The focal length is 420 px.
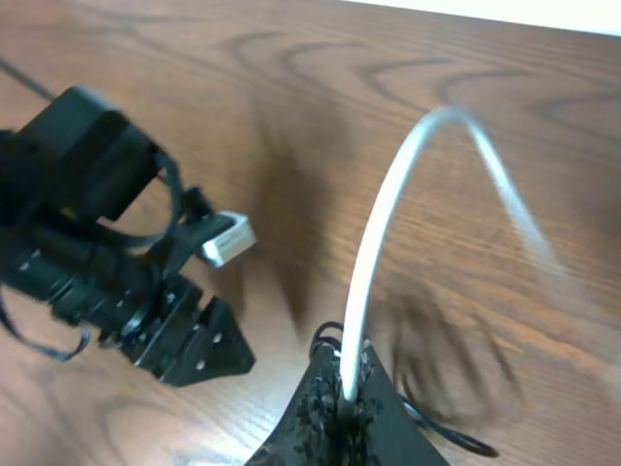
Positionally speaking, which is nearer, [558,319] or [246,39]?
[558,319]

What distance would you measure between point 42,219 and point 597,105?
48.5 centimetres

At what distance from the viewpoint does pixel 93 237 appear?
27.1cm

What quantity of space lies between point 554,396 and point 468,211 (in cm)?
18.1

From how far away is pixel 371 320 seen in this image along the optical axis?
407 millimetres

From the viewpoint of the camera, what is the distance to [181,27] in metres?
0.608

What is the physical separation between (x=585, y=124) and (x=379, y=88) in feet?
0.719

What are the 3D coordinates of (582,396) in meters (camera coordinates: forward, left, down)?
(0.338, -0.229, 0.137)

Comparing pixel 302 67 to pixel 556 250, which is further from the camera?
pixel 302 67

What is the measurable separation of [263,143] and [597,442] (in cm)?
43.9

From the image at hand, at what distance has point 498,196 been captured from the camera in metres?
0.408

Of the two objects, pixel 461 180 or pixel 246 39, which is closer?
pixel 461 180

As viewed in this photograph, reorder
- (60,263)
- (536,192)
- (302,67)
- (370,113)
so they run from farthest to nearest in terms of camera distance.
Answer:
(302,67), (370,113), (536,192), (60,263)

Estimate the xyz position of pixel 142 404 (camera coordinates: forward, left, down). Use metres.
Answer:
(0.450, 0.176, 0.180)

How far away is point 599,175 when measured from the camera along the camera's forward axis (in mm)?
386

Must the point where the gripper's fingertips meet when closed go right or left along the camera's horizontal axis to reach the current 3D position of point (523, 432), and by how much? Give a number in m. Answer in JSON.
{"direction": "right", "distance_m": 0.175}

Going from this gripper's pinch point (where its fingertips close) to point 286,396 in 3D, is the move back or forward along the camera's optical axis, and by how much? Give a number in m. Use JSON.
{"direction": "back", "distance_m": 0.026}

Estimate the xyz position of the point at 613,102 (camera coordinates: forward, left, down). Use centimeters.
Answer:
(40.2, -30.5, -13.1)

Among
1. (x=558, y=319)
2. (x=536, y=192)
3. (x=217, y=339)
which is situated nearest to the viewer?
(x=217, y=339)

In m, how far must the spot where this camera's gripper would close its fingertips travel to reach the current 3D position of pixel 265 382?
0.347

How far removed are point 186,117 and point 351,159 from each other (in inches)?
9.20

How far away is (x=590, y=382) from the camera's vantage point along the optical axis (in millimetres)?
339

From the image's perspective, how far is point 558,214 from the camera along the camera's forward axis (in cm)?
38.6

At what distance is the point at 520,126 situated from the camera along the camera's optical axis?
42.2cm

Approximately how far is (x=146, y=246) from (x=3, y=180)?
9.6cm

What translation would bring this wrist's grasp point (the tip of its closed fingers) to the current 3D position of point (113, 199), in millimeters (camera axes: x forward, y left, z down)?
(166, 125, -55)

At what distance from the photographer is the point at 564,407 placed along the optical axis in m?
0.340
